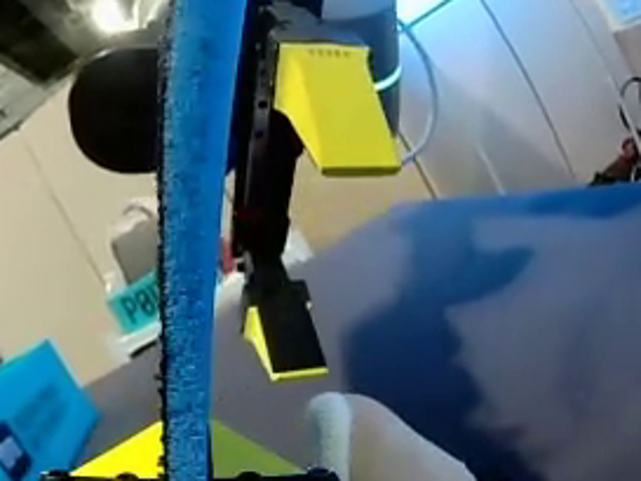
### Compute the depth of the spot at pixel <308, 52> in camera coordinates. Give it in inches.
around 5.0 in

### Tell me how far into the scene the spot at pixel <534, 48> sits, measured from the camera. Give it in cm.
around 227.6 cm

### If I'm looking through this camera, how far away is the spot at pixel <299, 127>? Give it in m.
around 0.127 m

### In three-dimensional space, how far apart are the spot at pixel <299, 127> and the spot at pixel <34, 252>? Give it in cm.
around 258.8 cm

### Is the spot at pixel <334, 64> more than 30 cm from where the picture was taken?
no

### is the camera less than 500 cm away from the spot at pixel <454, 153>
yes

